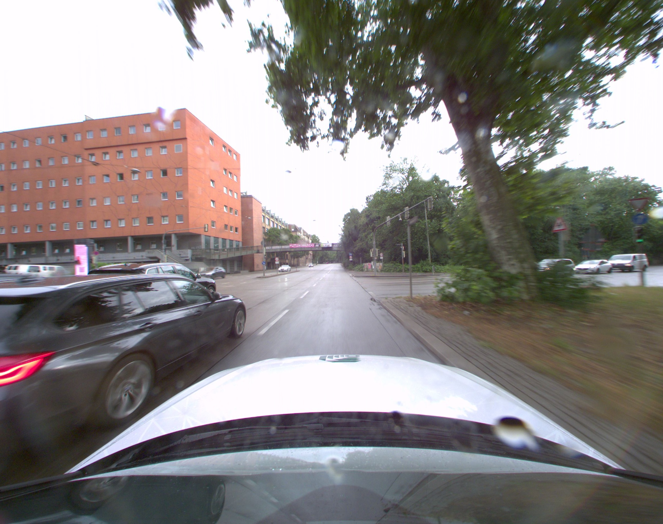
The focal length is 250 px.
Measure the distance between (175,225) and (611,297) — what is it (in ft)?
162

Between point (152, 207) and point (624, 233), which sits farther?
point (624, 233)

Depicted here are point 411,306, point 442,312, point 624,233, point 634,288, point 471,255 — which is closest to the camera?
point 442,312

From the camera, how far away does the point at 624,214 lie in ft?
153

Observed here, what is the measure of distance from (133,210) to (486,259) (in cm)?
5317

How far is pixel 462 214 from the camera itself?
8820mm

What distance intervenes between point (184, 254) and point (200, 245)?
12.8 feet

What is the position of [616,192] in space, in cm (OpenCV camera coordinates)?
(5455, -1310, 4831)

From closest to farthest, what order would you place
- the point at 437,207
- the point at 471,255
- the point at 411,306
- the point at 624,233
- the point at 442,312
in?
the point at 442,312, the point at 411,306, the point at 471,255, the point at 437,207, the point at 624,233

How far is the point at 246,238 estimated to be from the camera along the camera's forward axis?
209 feet

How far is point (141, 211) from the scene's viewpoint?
1670 inches

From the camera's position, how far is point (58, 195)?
4469 cm

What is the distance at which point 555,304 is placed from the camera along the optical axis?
23.3ft

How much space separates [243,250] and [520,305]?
63439 mm

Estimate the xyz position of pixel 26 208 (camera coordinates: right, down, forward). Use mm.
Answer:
(-57553, -9502, 46118)

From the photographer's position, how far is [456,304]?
305 inches

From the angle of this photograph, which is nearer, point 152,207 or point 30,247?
point 152,207

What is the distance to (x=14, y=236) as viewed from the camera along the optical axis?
46003 millimetres

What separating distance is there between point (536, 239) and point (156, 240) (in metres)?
69.6

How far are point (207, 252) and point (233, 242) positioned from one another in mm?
9515

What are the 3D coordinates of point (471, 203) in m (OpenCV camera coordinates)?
(5.54, -2.32, 10.17)

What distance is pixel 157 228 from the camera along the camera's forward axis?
4188cm
